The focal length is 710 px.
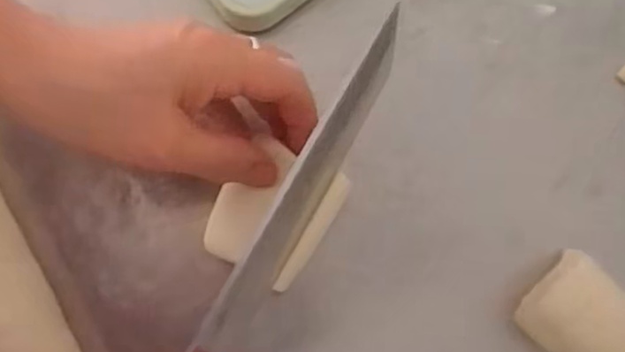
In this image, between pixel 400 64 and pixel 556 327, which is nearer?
pixel 556 327

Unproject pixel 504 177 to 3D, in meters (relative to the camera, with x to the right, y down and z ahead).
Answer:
(0.103, 0.000, 0.386)

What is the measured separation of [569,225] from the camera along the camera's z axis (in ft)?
1.255

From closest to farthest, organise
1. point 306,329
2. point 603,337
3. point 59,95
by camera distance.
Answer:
point 59,95
point 603,337
point 306,329

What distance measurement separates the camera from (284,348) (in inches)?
14.50

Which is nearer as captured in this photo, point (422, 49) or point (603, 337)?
point (603, 337)

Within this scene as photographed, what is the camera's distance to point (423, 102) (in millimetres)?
388

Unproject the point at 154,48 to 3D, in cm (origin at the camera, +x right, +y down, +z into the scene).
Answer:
(-6.5, -5.2, 28.7)

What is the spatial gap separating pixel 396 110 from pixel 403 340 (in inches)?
4.76

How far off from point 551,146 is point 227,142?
0.599ft

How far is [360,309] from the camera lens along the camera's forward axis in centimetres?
37.2

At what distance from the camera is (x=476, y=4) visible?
0.397m

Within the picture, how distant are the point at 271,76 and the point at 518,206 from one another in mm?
158

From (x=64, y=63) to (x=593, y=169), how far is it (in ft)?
0.907

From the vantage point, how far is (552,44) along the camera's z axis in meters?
0.395

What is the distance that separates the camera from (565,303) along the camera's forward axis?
33.8 centimetres

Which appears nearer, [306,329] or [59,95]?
[59,95]

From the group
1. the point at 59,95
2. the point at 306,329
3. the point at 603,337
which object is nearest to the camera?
the point at 59,95

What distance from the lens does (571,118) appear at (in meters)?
0.391

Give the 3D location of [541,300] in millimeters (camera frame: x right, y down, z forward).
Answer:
(109, 59, 343)

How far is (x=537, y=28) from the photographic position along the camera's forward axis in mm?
395

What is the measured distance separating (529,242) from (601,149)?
6.6 centimetres

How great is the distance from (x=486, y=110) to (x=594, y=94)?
60mm
